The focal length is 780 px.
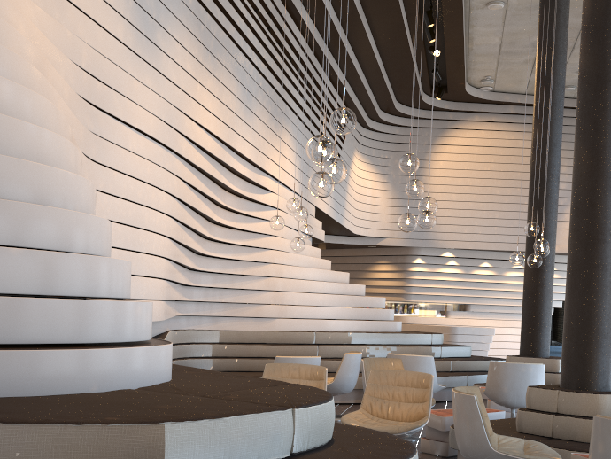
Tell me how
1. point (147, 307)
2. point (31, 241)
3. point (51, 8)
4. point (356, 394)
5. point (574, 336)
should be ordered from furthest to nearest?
point (356, 394) > point (574, 336) > point (51, 8) > point (147, 307) > point (31, 241)

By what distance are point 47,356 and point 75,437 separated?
618 millimetres

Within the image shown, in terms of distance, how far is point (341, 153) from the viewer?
15.4 metres

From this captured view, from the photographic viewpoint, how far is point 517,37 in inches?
576

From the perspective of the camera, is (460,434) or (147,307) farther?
(460,434)

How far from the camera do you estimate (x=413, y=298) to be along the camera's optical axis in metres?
18.8

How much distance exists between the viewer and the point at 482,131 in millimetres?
18459

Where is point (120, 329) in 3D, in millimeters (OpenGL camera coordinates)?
(-753, -403, -3144)

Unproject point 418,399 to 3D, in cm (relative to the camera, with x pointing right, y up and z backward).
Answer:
(91, -135, -614)

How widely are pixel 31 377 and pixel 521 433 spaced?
4256 millimetres

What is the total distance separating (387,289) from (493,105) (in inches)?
190

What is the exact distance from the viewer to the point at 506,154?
18.4 meters

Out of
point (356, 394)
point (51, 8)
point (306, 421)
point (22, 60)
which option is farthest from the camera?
point (356, 394)

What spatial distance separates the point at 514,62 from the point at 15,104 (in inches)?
549

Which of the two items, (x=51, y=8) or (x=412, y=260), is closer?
(x=51, y=8)

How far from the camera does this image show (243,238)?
981cm

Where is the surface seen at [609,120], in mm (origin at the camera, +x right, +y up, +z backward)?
(2219, 780, -5959)

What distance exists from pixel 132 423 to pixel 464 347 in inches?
405

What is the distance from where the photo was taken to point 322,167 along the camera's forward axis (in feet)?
17.1

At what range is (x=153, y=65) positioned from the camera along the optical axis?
6288 millimetres

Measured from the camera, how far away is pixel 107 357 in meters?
2.88

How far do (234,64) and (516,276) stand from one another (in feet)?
41.6

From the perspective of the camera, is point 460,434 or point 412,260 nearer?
point 460,434
